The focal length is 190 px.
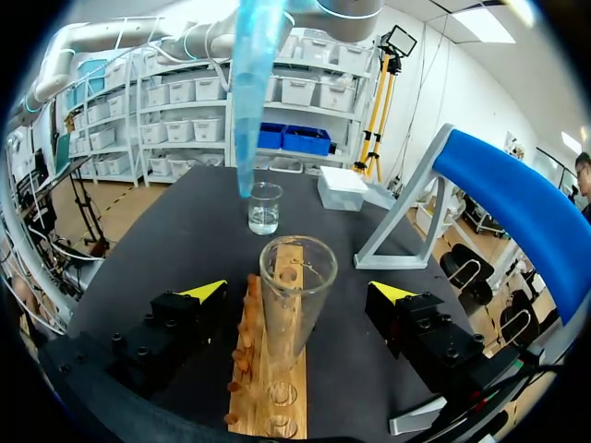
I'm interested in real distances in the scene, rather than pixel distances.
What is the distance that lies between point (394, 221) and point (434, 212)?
0.291ft

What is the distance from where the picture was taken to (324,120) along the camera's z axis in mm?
2006

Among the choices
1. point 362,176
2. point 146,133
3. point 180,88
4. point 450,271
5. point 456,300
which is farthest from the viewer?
point 146,133

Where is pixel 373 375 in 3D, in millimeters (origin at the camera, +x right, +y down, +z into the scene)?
(91, 197, 167)

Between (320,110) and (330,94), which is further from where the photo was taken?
(320,110)

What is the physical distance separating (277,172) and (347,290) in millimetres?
469

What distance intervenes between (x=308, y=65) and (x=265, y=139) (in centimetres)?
76.9

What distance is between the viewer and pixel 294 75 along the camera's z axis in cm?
162.7

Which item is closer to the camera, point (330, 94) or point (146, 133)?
point (330, 94)

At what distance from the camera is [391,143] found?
2.13 m

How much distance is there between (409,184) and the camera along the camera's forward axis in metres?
0.25

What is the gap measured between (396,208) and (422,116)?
2529 mm

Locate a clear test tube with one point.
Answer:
(295,305)

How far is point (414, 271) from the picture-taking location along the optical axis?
32.9 centimetres

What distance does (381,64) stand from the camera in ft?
4.11

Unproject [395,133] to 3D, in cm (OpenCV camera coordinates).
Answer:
(119.2, -102.3, 205.5)

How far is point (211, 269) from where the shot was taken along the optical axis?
28.0 centimetres

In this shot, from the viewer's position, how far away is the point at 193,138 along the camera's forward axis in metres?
1.72
